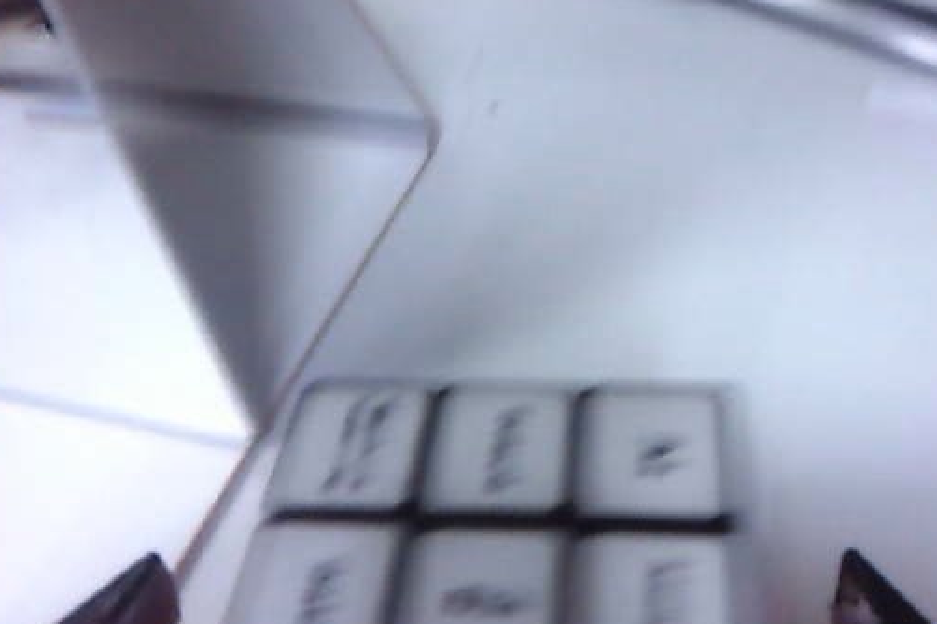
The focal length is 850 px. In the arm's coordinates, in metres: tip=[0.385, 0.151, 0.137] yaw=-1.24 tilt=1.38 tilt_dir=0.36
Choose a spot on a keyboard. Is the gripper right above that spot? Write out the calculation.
Keyboard: at (475, 531)
Spot straight below the gripper: (504, 561)
Offset right in the image ≈ -0.003 m
Offset up in the image ≈ 0.003 m
Image right, in the arm's axes = (cos(yaw), sin(yaw)) = (cos(-1.24), sin(-1.24)) = (0.325, -0.946)
Image up, in the arm's axes = (-sin(yaw), cos(yaw)) = (0.946, 0.325)
Move = offset right · image right + offset up · image up = -0.003 · (0.325, -0.946) + 0.003 · (0.946, 0.325) = (0.002, 0.004) m
Target = tip + move = (0.385, 0.151) + (0.002, 0.004) = (0.387, 0.155) m
Distance to move = √(0.002² + 0.004²) = 0.004 m
Lined up (within 0.02 m)? 0.004 < 0.02, so yes
